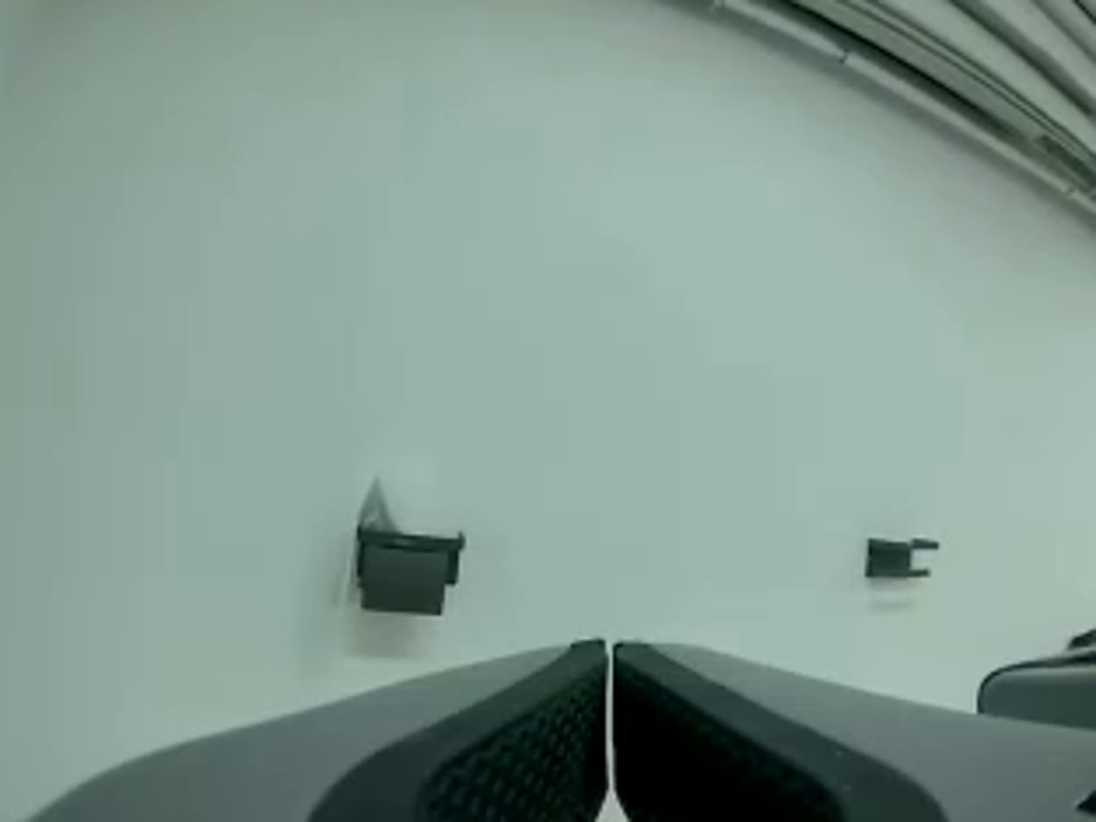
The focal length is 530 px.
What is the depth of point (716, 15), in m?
1.39
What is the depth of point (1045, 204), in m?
1.91
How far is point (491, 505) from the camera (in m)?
0.97
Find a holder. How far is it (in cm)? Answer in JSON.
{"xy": [407, 561], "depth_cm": 81.0}
